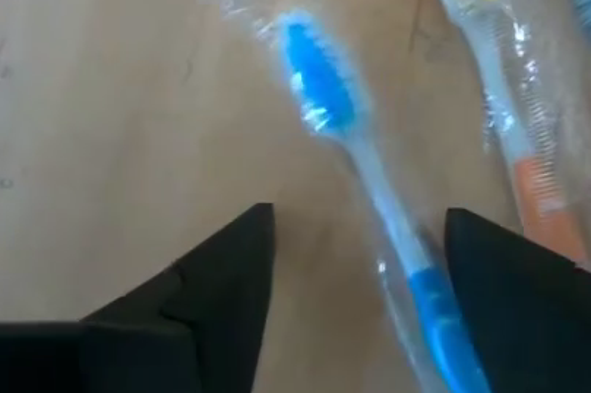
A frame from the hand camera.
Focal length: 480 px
<question>If a line-scan sensor read this frame column by column starting from the left edge, which would it capture first, the orange-handled toothbrush at column 490, row 56 or the blue-headed toothbrush at column 321, row 82?</question>
<answer>The blue-headed toothbrush.</answer>
<question>If a robot asked for the leftmost of the orange-handled toothbrush at column 490, row 56 and the blue-headed toothbrush at column 321, row 82 picked the orange-handled toothbrush at column 490, row 56, did it make a mistake?</question>
<answer>Yes.</answer>
